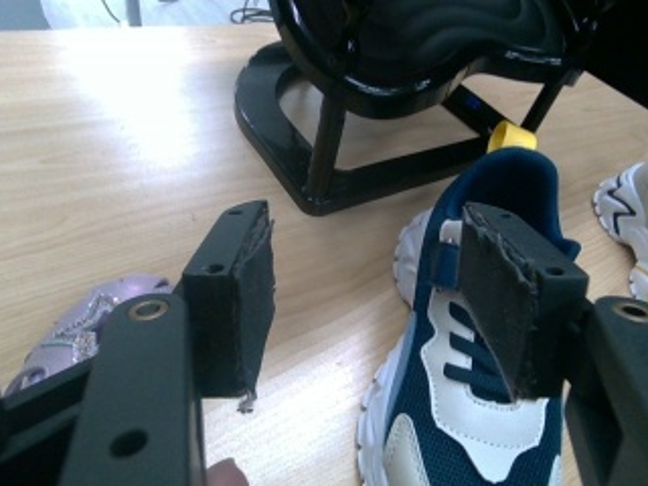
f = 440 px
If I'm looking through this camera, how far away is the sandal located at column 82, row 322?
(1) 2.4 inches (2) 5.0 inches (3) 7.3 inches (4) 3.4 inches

3

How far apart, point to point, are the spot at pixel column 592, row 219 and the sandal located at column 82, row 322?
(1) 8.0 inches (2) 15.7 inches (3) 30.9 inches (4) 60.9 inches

2

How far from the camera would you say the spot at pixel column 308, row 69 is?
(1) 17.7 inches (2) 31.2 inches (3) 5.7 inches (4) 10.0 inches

4

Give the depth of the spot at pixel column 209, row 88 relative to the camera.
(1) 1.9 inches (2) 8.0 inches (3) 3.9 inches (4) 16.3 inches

4

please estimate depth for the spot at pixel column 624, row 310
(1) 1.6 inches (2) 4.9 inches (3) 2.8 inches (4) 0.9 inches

3

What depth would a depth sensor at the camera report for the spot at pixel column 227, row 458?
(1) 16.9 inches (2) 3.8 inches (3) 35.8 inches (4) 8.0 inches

4

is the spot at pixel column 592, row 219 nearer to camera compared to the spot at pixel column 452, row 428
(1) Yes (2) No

2

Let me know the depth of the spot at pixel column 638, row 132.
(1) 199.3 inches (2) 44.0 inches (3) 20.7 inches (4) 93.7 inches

3

